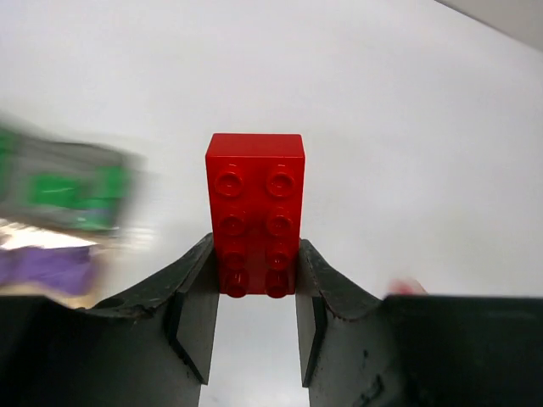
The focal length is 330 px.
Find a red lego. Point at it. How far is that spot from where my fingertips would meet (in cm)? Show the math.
Where the fingertips would meet: at (257, 243), depth ≈ 14.9 cm
Red lego: at (255, 170), depth ≈ 10.8 cm
Ahead = object depth − fingertip depth = 10.8 − 14.9 = -4.1 cm
Right of the fingertips ≈ 0.1 cm
Down from the fingertips ≈ -2.8 cm
Distance = √(ahead² + right² + down²) = √((-4.1)² + 0.1² + (-2.8)²) = 5.0 cm
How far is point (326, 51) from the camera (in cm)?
46.3
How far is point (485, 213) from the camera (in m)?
0.53
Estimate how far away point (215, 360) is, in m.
0.37
